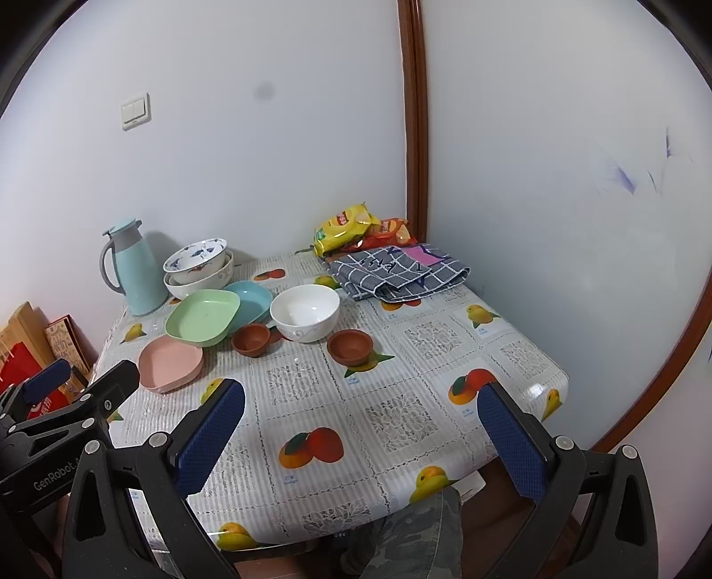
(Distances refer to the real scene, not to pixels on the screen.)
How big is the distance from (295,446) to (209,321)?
0.294m

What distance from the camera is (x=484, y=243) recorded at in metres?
0.653

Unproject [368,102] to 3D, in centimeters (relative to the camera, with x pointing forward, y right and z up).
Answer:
(64.9, 2.0, 59.4)

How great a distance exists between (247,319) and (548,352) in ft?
2.167

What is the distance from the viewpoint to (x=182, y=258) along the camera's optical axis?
2.038 ft

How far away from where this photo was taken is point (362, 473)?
0.280m

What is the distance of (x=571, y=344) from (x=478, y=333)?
0.772 feet

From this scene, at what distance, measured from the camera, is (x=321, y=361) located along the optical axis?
434 millimetres

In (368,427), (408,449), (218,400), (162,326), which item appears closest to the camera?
(218,400)

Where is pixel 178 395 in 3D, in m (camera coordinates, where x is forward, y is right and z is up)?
(0.363, -0.304, -0.152)

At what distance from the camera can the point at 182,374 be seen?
0.392 metres

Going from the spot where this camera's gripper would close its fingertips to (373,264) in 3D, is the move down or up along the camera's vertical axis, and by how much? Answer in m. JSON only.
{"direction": "up", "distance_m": 0.125}

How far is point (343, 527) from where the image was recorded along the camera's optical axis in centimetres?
23.8

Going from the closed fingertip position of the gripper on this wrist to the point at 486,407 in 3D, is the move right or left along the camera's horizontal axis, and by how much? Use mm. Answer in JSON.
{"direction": "right", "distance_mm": 51}

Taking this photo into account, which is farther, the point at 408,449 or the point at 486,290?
the point at 486,290

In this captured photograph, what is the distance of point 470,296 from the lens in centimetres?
55.8

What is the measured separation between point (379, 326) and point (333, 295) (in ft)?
0.331

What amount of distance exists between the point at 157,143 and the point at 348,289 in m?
0.648

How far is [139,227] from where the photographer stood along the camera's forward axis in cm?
55.9

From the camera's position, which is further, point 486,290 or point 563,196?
point 486,290

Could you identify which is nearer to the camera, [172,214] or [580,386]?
[580,386]

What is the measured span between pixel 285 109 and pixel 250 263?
0.451 m

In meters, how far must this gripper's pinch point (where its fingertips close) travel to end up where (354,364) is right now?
0.286

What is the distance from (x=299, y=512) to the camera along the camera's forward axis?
0.236 meters

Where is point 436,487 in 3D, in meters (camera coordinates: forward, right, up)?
(0.273, 0.092, -0.225)

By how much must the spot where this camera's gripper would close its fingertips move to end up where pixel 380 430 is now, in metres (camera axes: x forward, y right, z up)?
(0.199, 0.023, -0.127)

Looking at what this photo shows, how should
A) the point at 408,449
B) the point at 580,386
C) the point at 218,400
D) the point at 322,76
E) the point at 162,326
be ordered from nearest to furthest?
the point at 218,400 < the point at 408,449 < the point at 580,386 < the point at 162,326 < the point at 322,76
